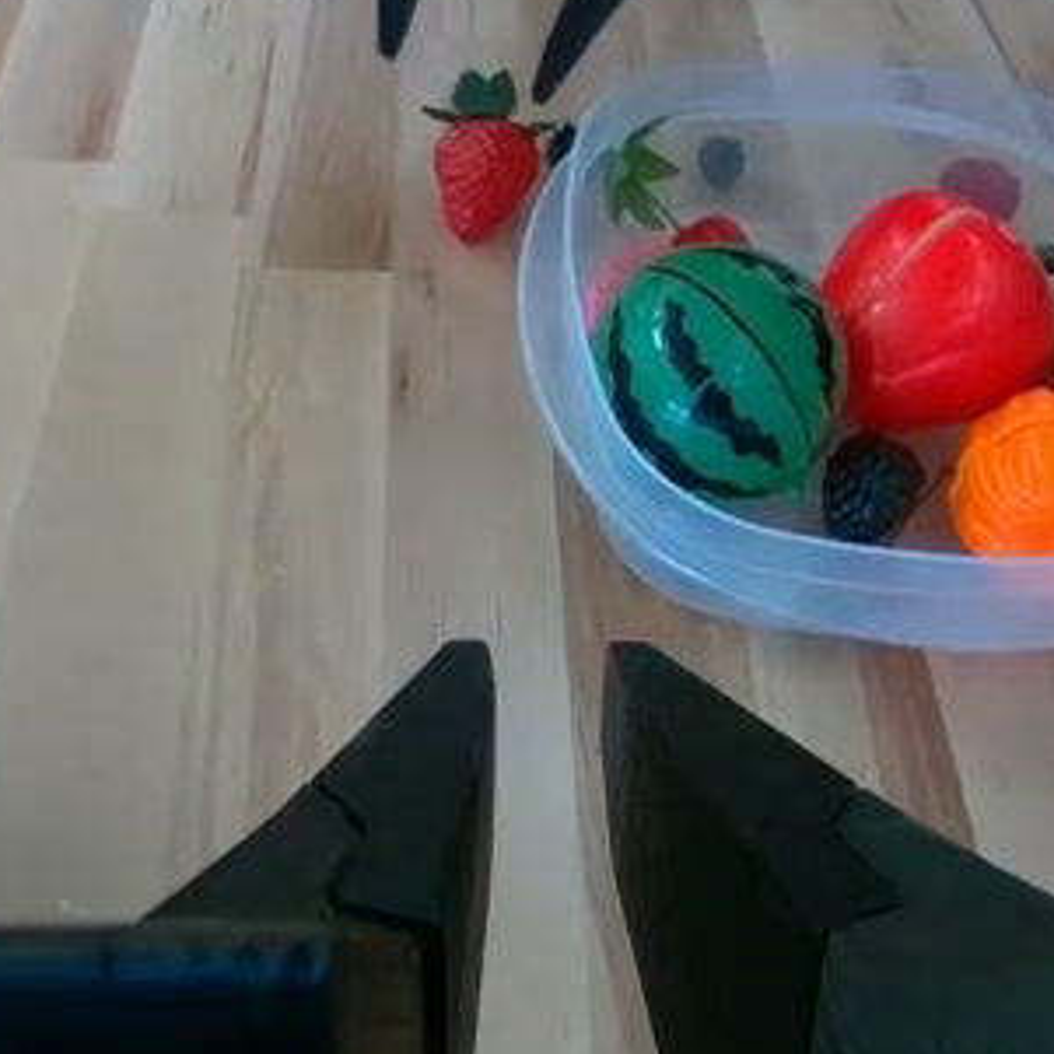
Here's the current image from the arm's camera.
Seen from the camera, the offset of the strawberry at x=491, y=145 from the dark berry at x=870, y=477 is 8.7 cm left, 9.9 cm up and 6.5 cm forward.
Left/right direction to push the striped green melon to the strawberry at x=491, y=145: left.
Toward the dark berry, the red tomato at x=933, y=285 must move in the image in this vertical direction: down.
To get the red tomato at x=933, y=285 to the position of the striped green melon at x=716, y=337, move it in camera terms 5.2 cm left, 1.4 cm down and 1.4 cm back.
